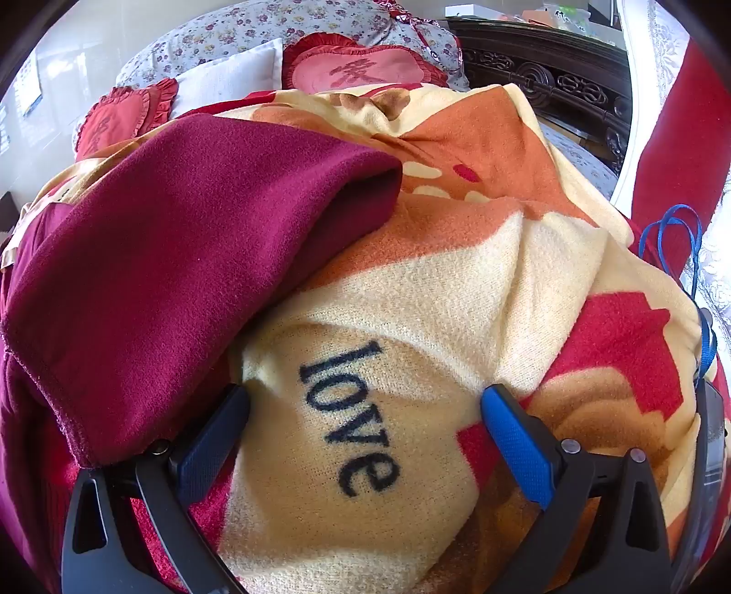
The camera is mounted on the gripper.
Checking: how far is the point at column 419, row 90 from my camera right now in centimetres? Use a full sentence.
Measured from the camera, the point at column 419, row 90 is 27.1 centimeters away.

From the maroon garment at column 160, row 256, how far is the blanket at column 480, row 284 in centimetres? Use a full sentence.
The distance separating the maroon garment at column 160, row 256 and the blanket at column 480, row 284 is roughly 11.6 centimeters.

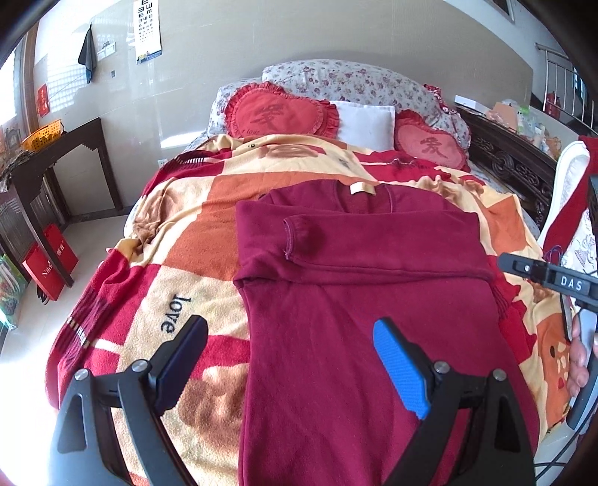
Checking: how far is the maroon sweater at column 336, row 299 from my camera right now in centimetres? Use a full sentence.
Measured from the camera, the maroon sweater at column 336, row 299 is 26.3 centimeters away.

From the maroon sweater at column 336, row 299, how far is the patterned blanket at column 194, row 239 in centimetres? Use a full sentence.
The distance separating the maroon sweater at column 336, row 299 and the patterned blanket at column 194, row 239 is roughly 21.3 centimeters.

